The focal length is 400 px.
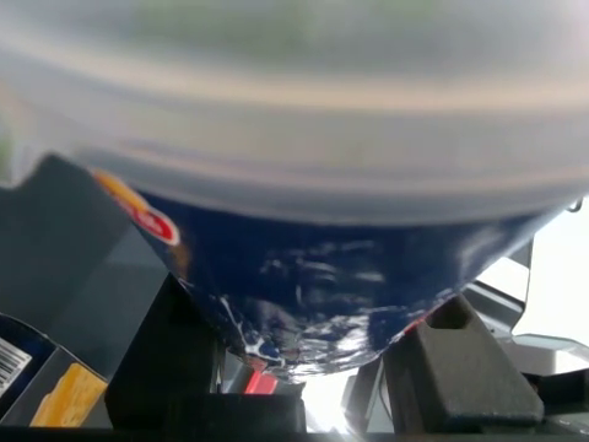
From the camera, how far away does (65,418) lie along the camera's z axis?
8.24 inches

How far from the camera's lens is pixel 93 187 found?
334 millimetres

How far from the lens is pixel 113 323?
11.09 inches

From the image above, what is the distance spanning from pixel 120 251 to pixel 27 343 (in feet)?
0.485

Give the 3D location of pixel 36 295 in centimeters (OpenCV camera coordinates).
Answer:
(-18.4, 5.3, 27.8)

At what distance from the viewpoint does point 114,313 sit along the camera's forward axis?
28.5 cm

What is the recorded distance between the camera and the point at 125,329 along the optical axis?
0.282 metres

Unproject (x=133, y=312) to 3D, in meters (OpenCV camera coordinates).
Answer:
(-0.117, 0.067, 0.289)

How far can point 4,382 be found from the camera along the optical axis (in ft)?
0.516

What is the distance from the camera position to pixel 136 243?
31.8 centimetres

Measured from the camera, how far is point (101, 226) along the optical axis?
317 millimetres

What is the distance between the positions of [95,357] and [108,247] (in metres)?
0.085

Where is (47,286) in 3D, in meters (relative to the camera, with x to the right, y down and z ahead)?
(-0.179, 0.048, 0.283)

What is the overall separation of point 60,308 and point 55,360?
0.121 m

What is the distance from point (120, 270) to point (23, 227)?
3.27 inches

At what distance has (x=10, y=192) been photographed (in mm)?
312
